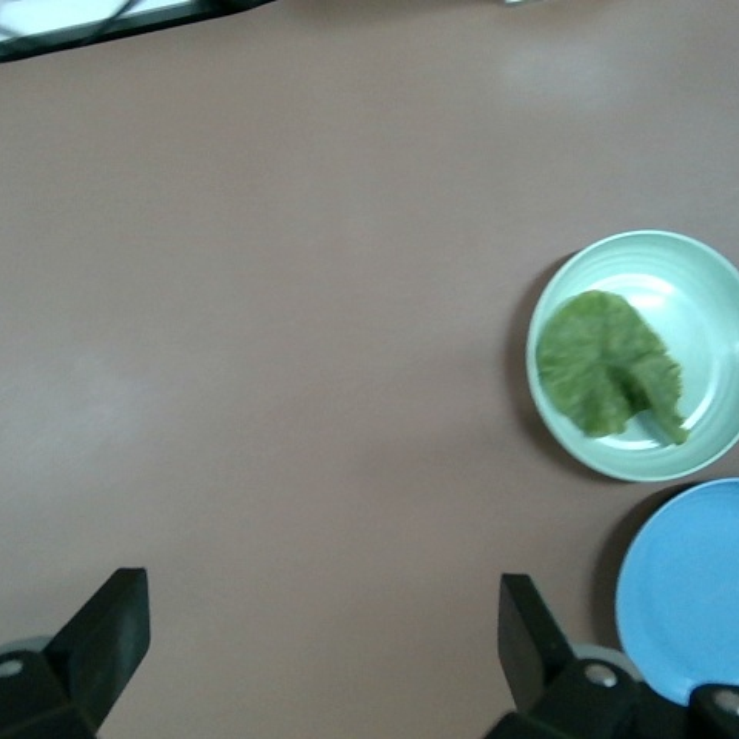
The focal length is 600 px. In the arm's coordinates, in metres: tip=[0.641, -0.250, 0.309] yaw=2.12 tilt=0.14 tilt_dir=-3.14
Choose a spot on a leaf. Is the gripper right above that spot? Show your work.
Leaf: pixel (608, 370)
Where the gripper would land: (321, 468)
Offset right in the picture ~ 0.230 m
Offset up in the picture ~ 0.074 m
Picture right, in the arm's axes = (cos(yaw), sin(yaw)) = (cos(2.12), sin(2.12)) = (-0.522, 0.853)
Picture up, in the arm's axes = (-sin(yaw), cos(yaw)) = (-0.853, -0.522)
Move = offset right * picture right + offset up * picture up = 0.230 * (-0.522, 0.853) + 0.074 * (-0.853, -0.522) = (-0.183, 0.158) m
New position = tip + move = (0.641, -0.250) + (-0.183, 0.158) = (0.458, -0.092) m
Length of the move = sqrt((-0.183)**2 + 0.158**2) = 0.242 m
Lined up (within 0.02 m)? 0.242 >= 0.02, so no
